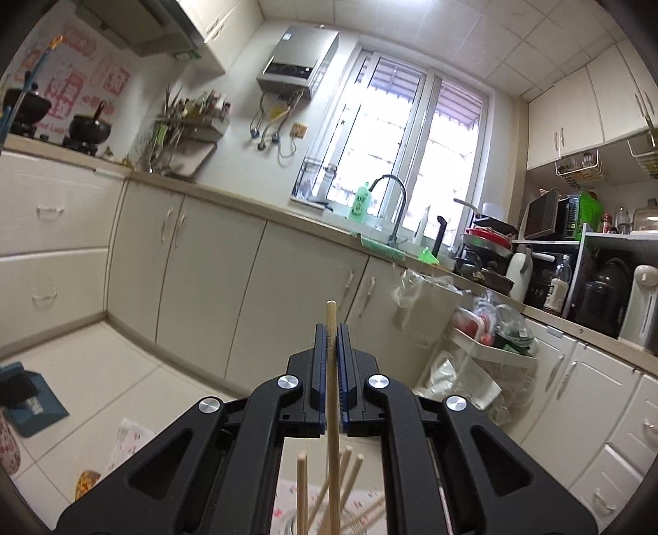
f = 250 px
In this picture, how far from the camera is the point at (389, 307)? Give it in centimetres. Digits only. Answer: 88.6
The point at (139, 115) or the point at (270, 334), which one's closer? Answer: point at (270, 334)
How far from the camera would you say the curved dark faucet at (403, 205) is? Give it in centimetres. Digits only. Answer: 134.7
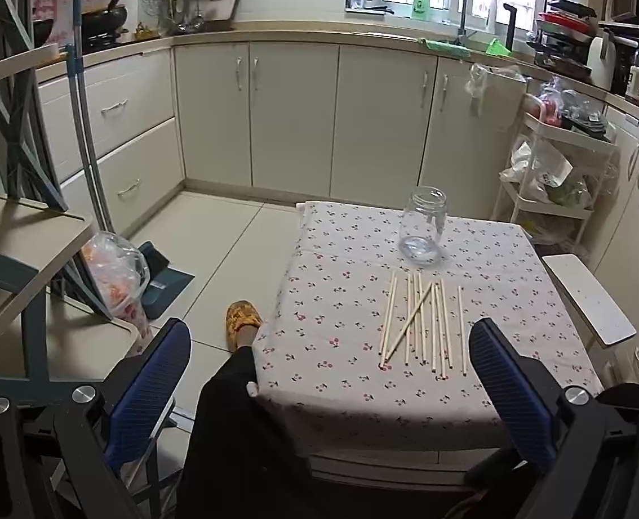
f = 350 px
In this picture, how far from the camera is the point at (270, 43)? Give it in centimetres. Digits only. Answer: 120.2
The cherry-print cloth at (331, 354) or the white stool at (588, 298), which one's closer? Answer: cherry-print cloth
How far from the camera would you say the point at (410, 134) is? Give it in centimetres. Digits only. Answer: 131.1
